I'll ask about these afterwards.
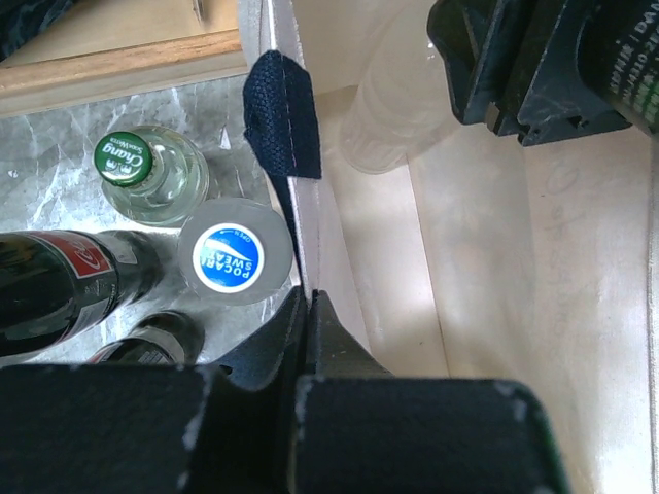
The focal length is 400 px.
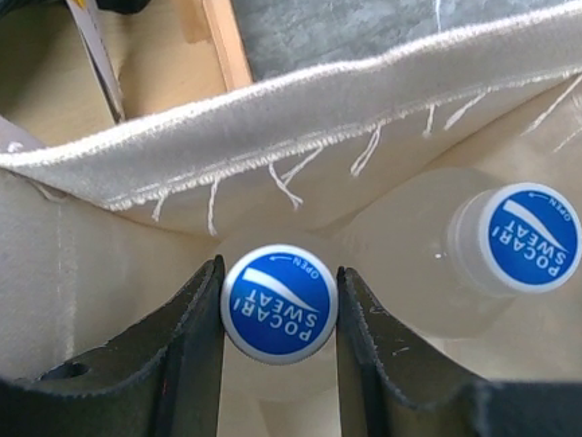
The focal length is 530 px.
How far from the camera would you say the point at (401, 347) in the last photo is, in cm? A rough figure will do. approximately 9 cm
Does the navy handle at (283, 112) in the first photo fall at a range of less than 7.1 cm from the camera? no
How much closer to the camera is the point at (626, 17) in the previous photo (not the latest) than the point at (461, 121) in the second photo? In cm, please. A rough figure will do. 4 cm
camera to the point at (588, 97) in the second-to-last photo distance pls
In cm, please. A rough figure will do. approximately 13 cm
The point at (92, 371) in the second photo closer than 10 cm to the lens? yes
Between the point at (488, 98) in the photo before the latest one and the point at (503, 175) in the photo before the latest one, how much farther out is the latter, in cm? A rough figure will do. approximately 12 cm
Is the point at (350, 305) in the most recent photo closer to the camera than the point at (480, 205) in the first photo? yes
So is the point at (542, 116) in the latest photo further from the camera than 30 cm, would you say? no
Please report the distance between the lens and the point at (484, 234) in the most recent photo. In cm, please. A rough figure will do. approximately 14 cm
